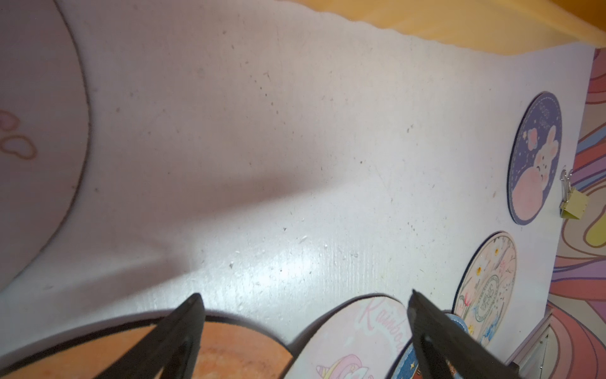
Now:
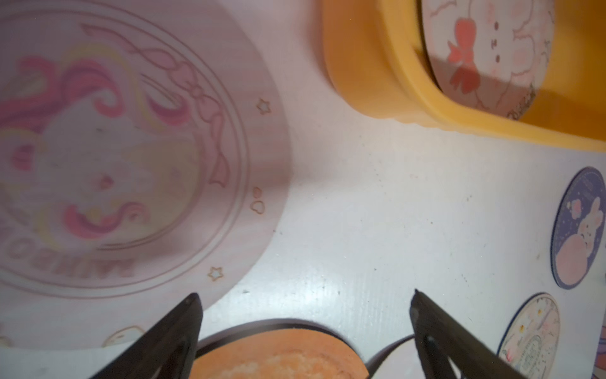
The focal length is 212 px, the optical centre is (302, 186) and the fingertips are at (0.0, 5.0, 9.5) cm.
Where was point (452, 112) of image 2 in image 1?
out of view
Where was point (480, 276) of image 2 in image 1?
[431, 222]
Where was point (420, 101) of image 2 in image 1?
out of view
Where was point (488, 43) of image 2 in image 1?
out of view
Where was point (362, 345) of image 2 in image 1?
[281, 325]
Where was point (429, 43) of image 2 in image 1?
out of view
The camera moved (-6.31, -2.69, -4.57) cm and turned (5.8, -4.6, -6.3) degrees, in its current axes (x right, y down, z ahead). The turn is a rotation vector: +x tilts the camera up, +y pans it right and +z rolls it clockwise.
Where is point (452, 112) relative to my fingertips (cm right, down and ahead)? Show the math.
Match in image 1: out of view, so can't triangulate
Depth by eye ≈ 8.4 cm
Right of the camera = (x - centre x) · depth / focal length = (452 - 302) · 8.4 / 212 = 5.9 cm
Down from the camera = (y - centre y) · depth / focal length = (112 - 186) · 8.4 / 212 = -2.9 cm
From the fingertips = (right, down, depth) - fingertips = (5.9, -2.9, 8.4) - (0.0, 5.0, 9.5) = (5.9, -7.9, -1.1) cm
Is that point where the fingertips would close? no
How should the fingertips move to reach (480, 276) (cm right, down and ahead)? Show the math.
Match in image 1: (431, 222)
Lens distortion: small
Without the rotation = (431, 222) rotated by (-5.8, 4.6, 6.3) degrees = (453, 263)
Shift in x = 453 - 480 = -27 px
Pixels from centre = 453 - 302 = 151 px
Depth = (focal length · move right - pixels from centre · move ahead) / shift = (212 · (-6.31) - 151 · (-4.57)) / (-27) = (-1337.72 - (-690.07)) / (-27) = -647.65 / (-27) = 24.0 cm
Right of the camera ≈ 20.2 cm
Down from the camera ≈ 9.6 cm
From the fingertips = (right, down, depth) - fingertips = (20.2, 9.6, 24.0) - (0.0, 5.0, 9.5) = (20.2, 4.6, 14.5) cm
Is that point where the fingertips would close? no
